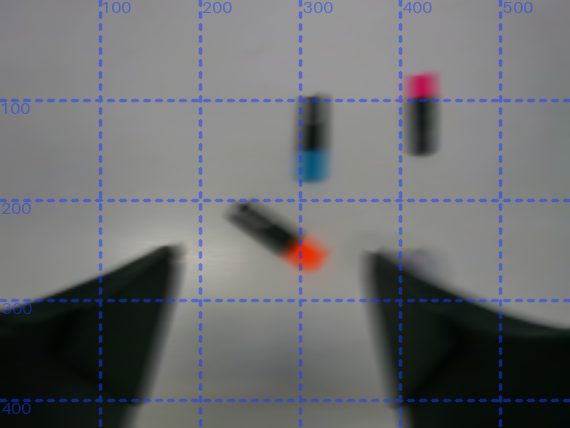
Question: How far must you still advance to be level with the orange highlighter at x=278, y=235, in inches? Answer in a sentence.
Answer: The orange highlighter at x=278, y=235 lies ahead of the gripper tips, along the gripper axis, by 5.5in.

